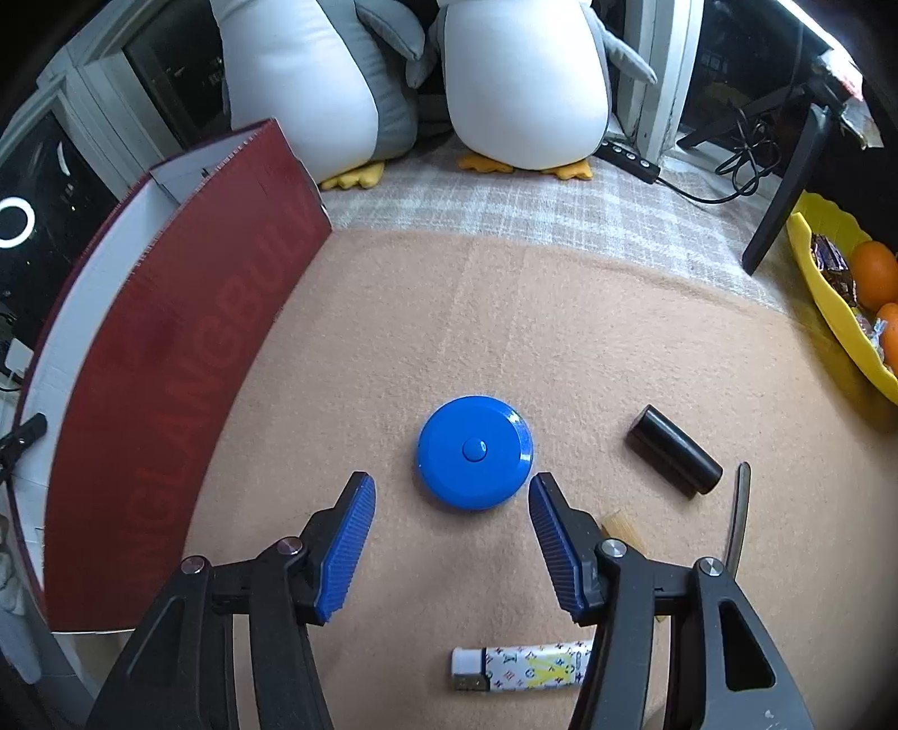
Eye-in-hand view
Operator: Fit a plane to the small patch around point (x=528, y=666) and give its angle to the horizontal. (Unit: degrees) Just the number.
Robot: 5
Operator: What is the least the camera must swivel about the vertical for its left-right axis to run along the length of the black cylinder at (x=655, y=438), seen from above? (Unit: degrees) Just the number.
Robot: 44
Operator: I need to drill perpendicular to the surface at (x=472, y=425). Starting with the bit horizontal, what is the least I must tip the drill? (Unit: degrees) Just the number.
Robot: 89
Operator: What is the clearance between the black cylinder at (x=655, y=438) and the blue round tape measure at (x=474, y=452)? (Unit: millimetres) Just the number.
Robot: 48
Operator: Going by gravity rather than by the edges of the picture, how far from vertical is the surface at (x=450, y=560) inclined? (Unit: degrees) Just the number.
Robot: 90
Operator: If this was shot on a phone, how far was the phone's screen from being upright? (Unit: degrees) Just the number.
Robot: 63
